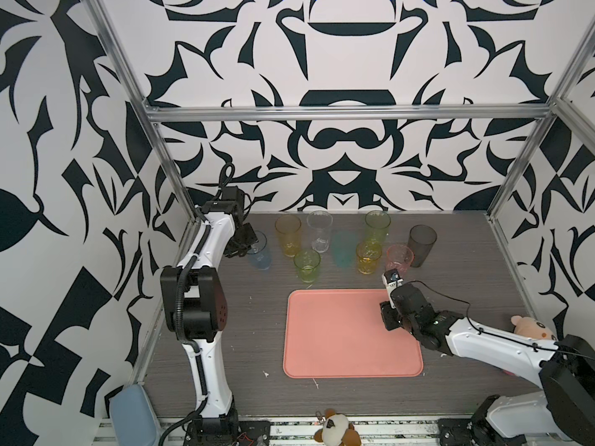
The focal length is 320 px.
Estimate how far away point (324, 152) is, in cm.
108.4
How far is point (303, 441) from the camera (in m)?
0.757
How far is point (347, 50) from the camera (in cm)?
84.4
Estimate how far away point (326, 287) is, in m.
1.023
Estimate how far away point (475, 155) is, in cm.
110.1
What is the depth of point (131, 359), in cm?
90.4
